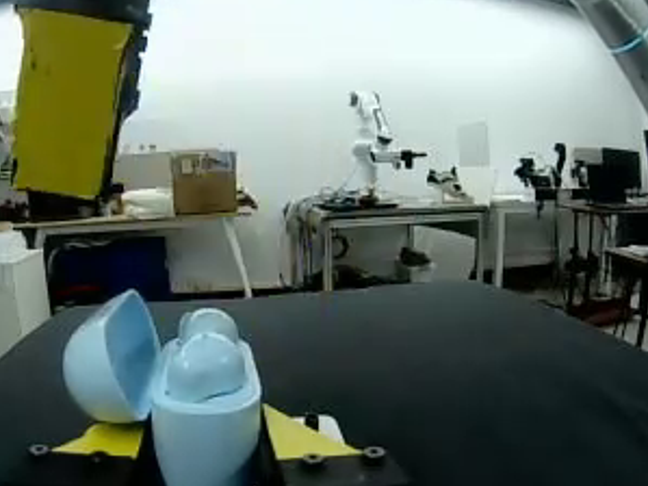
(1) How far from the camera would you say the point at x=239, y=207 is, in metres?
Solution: 2.57 metres
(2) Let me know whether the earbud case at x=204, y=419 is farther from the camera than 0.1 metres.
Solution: Nope
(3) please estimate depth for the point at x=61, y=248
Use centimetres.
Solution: 252 centimetres
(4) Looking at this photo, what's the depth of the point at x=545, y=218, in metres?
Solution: 3.45 metres
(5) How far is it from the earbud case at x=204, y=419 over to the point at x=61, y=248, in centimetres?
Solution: 292 centimetres
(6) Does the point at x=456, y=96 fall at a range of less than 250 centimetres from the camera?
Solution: Nope
